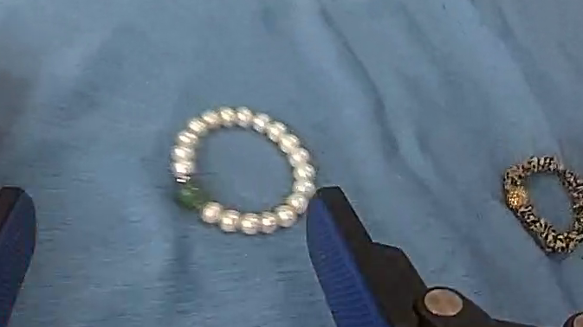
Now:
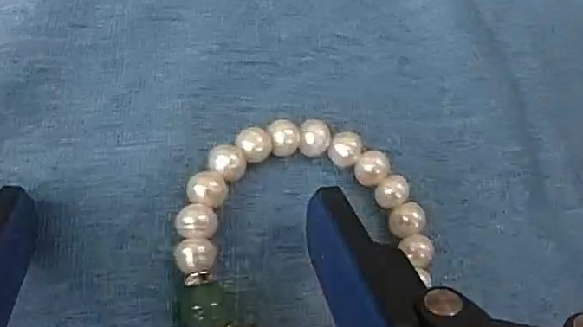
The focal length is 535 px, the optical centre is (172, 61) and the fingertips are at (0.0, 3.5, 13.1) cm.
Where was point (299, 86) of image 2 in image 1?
[237, 93]
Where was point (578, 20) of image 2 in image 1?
[433, 54]
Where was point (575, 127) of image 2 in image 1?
[428, 117]
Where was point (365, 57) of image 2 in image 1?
[277, 79]
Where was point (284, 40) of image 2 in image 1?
[229, 70]
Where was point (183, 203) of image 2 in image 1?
[175, 144]
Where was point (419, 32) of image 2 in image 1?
[313, 66]
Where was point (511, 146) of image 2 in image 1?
[374, 127]
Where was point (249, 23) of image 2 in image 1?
[209, 62]
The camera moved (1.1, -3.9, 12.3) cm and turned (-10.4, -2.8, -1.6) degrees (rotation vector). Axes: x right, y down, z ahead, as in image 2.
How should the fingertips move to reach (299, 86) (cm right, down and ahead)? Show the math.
Match in image 1: (237, 93)
Lens distortion: small
Corrected for the turn = (237, 93) rotated by (10.4, 2.8, 1.6) degrees = (265, -2)
Parallax in y = -2 − 86 = -88 px
Pixels from centre = -2 − 61 = -63 px
Depth = (focal length × move down − pixels from centre × move ahead) ÷ parallax = (535 × (-3.9) − (-63) × 12.3) ÷ (-88) = (-2086.5 − (-774.9)) ÷ (-88) = -1311.6 ÷ (-88) = 14.9 cm
Right of the camera = (x − centre x) × depth ÷ focal length = (299 − 172) × 14.9 ÷ 535 = 3.5 cm
Down from the camera = (y − centre y) × depth ÷ focal length = (86 − 61) × 14.9 ÷ 535 = 0.7 cm
Offset = (right, down, depth) − fingertips = (3.5, 0.7, 14.9) − (0.0, 3.5, 13.1) = (3.5, -2.8, 1.8) cm
Would the fingertips close on that exact spot? no
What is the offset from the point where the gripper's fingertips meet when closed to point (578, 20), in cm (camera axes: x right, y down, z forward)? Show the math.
Match in image 1: (433, 54)
Lens distortion: too large to triangulate
Depth ≈ 18.6 cm
Right of the camera ≈ 17.9 cm
Down from the camera ≈ -1.8 cm
Offset = (right, down, depth) − fingertips = (17.9, -1.8, 18.6) − (0.0, 3.5, 13.1) = (17.9, -5.3, 5.5) cm
Would the fingertips close on that exact spot? no
